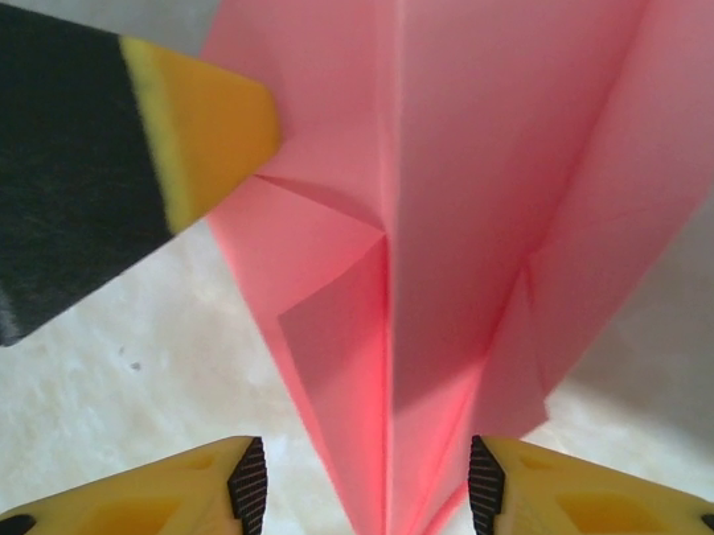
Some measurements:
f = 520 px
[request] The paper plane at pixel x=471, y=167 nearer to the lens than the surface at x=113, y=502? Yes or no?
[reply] no
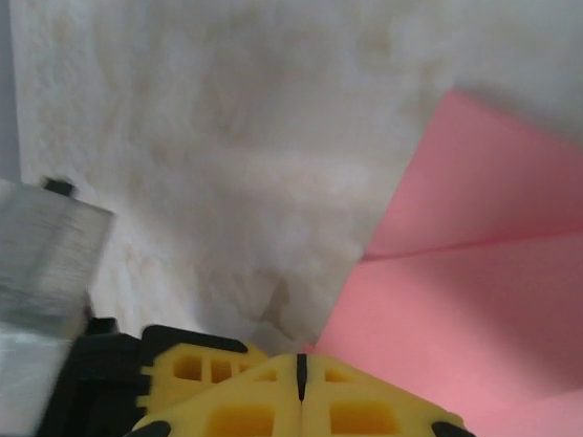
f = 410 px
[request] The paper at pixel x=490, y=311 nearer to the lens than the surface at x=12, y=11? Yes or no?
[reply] yes
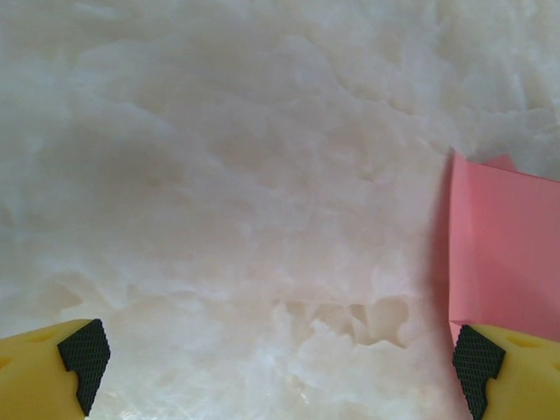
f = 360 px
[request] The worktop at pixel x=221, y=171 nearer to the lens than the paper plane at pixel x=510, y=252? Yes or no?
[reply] yes
